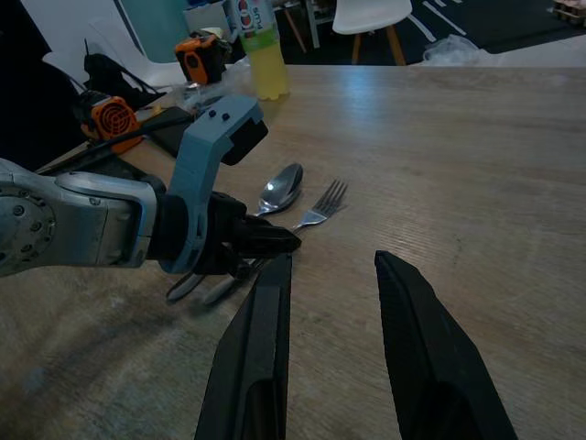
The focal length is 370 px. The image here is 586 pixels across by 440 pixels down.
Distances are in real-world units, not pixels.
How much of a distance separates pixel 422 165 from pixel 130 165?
0.43m

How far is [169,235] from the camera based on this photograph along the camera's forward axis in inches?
9.84

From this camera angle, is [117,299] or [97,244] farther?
[117,299]

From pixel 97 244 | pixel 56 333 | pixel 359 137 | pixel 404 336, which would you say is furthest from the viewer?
pixel 359 137

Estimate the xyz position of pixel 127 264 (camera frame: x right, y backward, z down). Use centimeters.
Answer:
(-11.0, -24.3, 3.3)

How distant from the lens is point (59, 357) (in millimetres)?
306

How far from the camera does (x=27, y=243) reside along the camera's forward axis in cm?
20.2

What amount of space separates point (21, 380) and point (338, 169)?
0.35 metres

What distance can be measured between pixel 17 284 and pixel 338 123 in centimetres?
42.6

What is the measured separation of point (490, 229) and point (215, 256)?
0.22m

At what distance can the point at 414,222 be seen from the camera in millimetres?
335

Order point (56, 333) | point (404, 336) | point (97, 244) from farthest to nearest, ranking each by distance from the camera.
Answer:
point (56, 333) > point (97, 244) > point (404, 336)

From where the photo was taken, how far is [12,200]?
0.19m

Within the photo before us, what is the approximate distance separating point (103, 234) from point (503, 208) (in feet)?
1.03

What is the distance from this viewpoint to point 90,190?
0.739 feet

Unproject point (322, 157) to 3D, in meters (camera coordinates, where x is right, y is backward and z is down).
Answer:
(0.034, -0.458, -0.070)

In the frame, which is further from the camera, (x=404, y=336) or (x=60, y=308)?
(x=60, y=308)

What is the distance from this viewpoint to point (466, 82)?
1.700 feet

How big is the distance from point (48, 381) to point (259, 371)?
309 mm

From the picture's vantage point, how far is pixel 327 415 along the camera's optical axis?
8.80 inches

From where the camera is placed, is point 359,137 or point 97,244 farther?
point 359,137

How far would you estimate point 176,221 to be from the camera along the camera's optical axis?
0.25 meters

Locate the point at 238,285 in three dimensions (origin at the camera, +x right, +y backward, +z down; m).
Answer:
(-0.050, -0.325, 0.062)
